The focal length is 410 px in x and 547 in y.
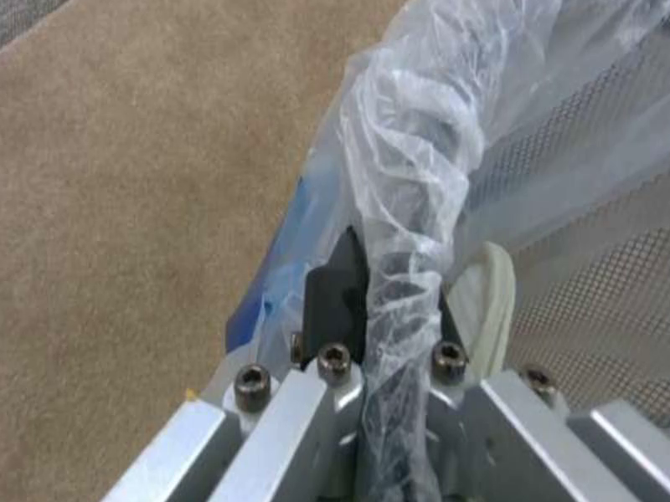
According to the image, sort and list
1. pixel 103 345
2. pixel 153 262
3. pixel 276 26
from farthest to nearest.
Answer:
pixel 276 26 > pixel 153 262 > pixel 103 345

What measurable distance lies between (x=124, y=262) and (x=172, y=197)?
3.13 inches

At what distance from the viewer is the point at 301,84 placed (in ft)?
2.00

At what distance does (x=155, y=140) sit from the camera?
49.6 centimetres

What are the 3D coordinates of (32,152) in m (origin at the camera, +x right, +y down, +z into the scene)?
(-0.337, -0.082, 0.445)

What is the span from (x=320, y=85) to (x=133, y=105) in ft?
0.86

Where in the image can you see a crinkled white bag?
[412, 144]

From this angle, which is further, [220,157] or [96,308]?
[220,157]

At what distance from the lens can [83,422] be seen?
36.8cm

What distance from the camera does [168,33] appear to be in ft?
1.86

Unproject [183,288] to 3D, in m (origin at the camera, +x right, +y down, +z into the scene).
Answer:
(-0.165, 0.031, 0.441)

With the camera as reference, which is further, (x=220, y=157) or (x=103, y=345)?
(x=220, y=157)

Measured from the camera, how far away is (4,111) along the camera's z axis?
17.88 inches

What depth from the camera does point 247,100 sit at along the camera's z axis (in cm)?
56.2

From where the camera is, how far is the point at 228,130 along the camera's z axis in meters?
0.53

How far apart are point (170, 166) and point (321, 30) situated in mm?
322

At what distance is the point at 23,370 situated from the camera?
0.37m

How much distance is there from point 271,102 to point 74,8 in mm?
274
